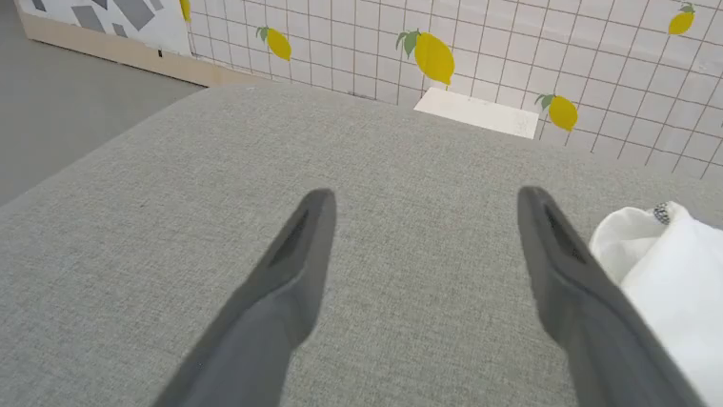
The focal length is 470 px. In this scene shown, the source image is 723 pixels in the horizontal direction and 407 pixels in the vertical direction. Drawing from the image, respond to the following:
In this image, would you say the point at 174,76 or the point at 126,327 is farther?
the point at 174,76

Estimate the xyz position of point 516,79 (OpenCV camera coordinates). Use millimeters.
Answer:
(288, -233, 844)

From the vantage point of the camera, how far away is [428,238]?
270 mm

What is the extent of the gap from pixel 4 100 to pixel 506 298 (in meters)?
1.291

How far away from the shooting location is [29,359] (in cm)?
21.5

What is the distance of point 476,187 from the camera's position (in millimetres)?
313

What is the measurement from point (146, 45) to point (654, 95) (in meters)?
1.130

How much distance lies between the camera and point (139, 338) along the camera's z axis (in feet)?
0.727

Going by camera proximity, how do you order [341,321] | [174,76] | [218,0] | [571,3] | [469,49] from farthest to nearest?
[174,76] > [218,0] > [469,49] > [571,3] > [341,321]

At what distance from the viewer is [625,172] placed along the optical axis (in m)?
0.341

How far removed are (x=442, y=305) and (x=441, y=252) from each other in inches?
1.46

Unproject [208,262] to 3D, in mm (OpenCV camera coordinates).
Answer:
(-81, 30, 258)

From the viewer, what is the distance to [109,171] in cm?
32.8

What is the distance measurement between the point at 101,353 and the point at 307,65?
2.887 feet

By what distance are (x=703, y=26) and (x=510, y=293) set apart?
2.317ft

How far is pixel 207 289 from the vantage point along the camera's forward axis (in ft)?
0.799

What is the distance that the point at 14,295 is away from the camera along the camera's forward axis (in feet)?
0.798

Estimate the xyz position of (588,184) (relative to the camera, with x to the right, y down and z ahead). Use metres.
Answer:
(0.161, -0.014, 0.322)

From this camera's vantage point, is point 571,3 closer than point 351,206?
No

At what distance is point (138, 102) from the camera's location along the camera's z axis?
112.0cm

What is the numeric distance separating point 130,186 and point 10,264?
3.04 inches

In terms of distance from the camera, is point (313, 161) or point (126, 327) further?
point (313, 161)

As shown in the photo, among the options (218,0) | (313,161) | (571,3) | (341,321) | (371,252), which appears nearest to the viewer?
(341,321)
